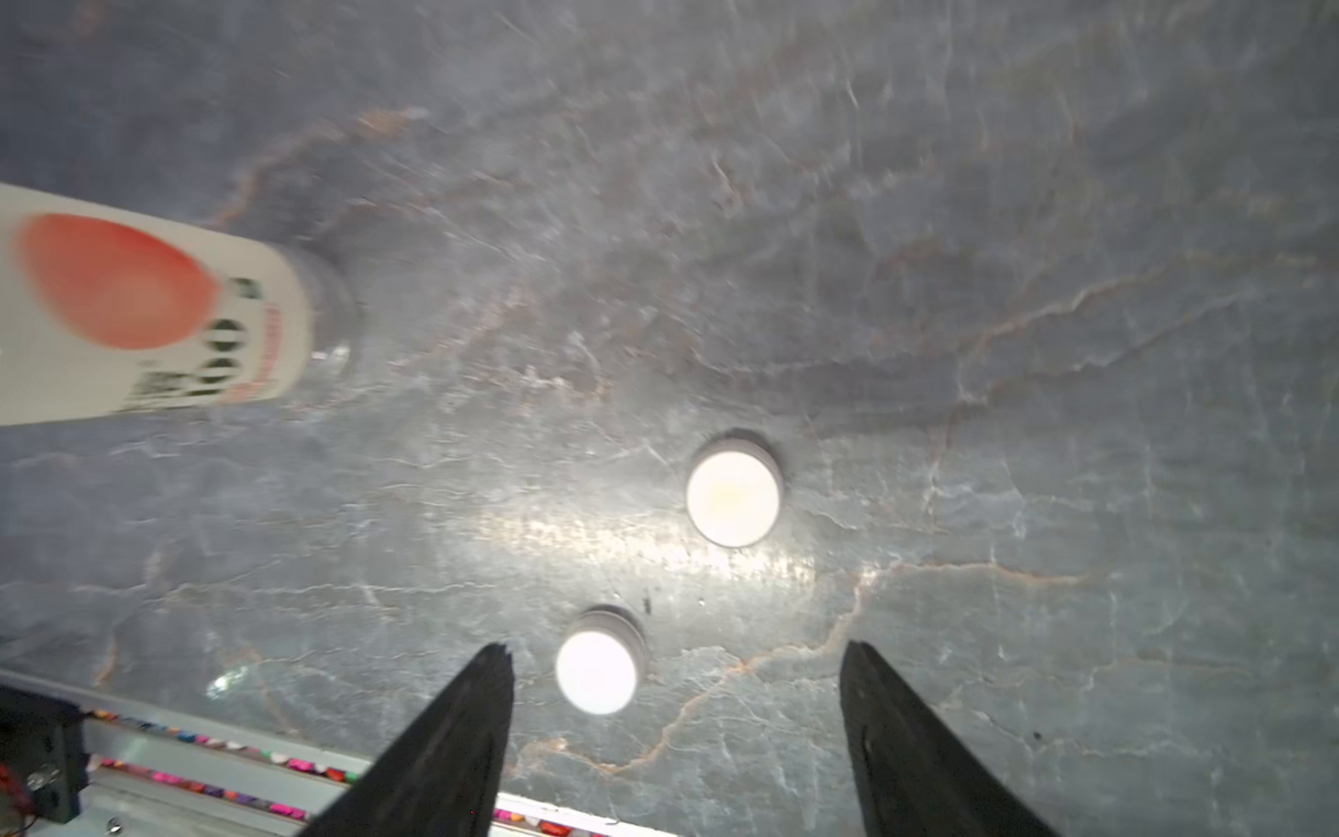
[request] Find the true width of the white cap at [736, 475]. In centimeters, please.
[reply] 3.7
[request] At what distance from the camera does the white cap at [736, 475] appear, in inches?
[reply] 7.3
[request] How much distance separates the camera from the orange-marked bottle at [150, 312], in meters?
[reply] 0.142
